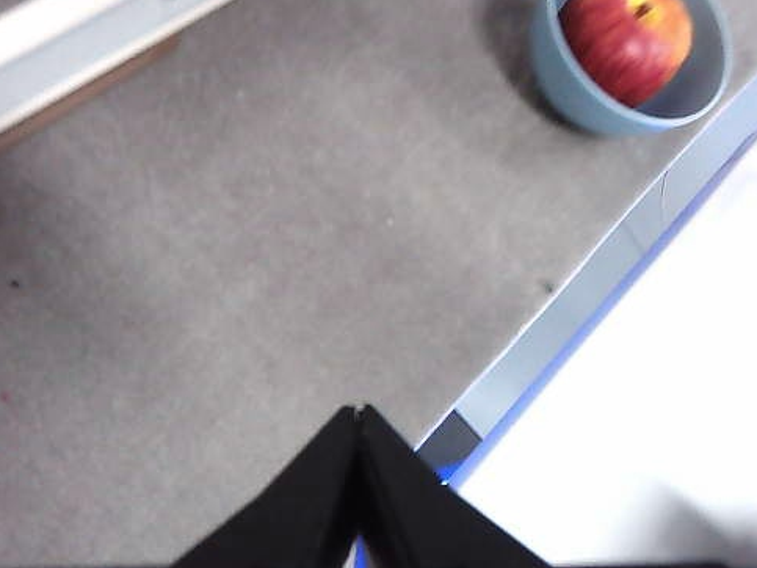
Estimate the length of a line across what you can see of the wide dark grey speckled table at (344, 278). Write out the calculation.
Real size ≈ 23.2 cm
Opposite edges: (182, 45), (439, 416)
Apparent size = √((439 - 182)² + (416 - 45)²) = 451 px
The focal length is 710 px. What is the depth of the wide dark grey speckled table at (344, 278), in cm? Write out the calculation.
Distance = focal length · real size / apparent size = 710 · 23.2 / 451 = 36.5 cm
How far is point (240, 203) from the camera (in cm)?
35.7
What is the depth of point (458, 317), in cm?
37.8
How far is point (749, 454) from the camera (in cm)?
41.0
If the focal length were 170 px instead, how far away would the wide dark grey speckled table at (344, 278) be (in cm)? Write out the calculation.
Distance = focal length · real size / apparent size = 170 · 23.2 / 451 = 8.7 cm
